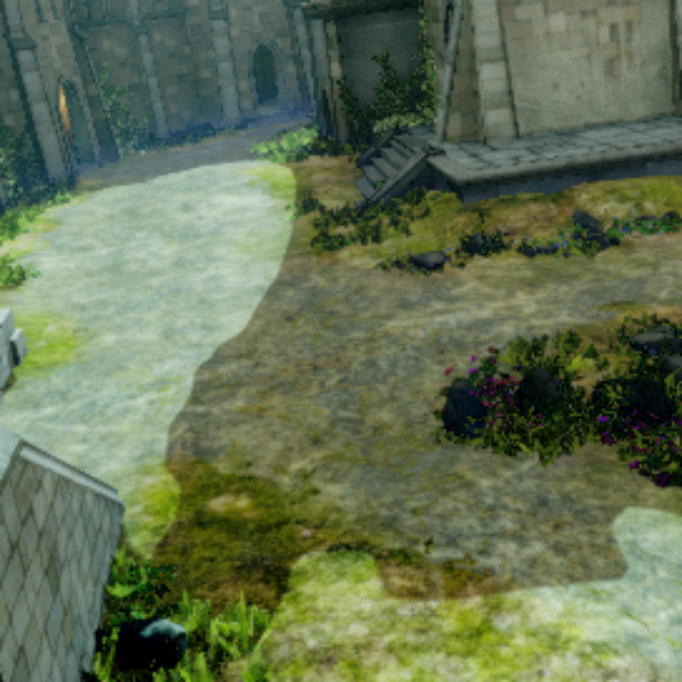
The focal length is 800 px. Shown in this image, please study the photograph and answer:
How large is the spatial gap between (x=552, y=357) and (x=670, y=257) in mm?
4980

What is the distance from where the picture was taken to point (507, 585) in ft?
25.4

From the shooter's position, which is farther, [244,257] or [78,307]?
[244,257]

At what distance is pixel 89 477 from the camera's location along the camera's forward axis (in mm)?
8139

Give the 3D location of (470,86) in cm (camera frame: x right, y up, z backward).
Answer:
(320, 663, -2060)

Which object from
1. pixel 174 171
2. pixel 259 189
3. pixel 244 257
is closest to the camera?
pixel 244 257

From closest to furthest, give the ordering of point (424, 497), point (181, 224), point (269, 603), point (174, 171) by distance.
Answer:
point (269, 603) → point (424, 497) → point (181, 224) → point (174, 171)

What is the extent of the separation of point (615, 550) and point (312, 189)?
15936mm

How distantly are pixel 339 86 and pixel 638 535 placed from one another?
19.8 meters

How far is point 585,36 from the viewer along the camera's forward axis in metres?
20.3

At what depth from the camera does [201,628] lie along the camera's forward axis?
726 cm

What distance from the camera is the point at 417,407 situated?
10.8m

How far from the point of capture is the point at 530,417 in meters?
9.80

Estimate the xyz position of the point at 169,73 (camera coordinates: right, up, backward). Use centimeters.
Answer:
(-838, 1301, -3677)

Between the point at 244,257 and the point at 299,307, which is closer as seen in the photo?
the point at 299,307

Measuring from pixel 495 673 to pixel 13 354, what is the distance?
8.87 meters

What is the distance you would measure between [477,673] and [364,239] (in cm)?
1169

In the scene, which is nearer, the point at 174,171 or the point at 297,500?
the point at 297,500

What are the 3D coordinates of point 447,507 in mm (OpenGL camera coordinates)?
(1021, -1655, -8823)

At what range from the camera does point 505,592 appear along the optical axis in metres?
7.65

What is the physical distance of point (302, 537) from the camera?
27.9ft

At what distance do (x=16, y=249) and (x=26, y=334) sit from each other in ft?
19.0

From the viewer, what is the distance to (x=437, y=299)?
1447cm
